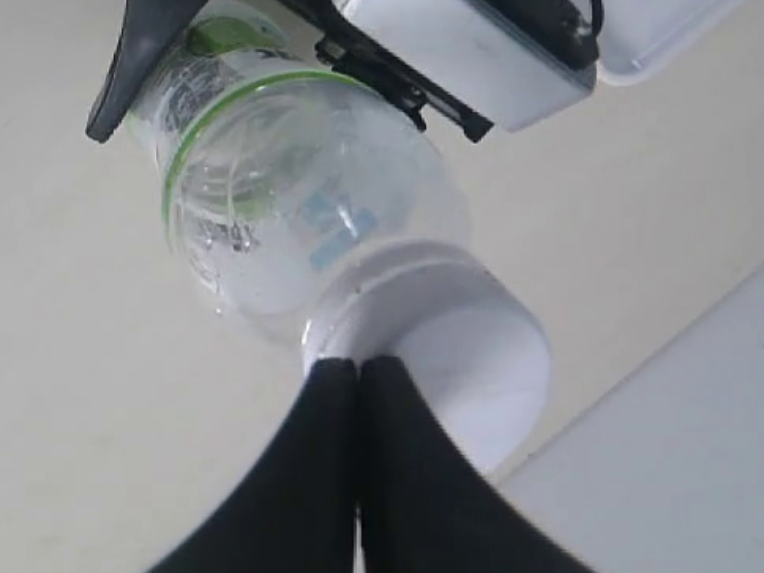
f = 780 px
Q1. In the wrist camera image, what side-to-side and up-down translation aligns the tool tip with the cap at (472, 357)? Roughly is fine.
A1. 17 mm to the right and 8 mm up

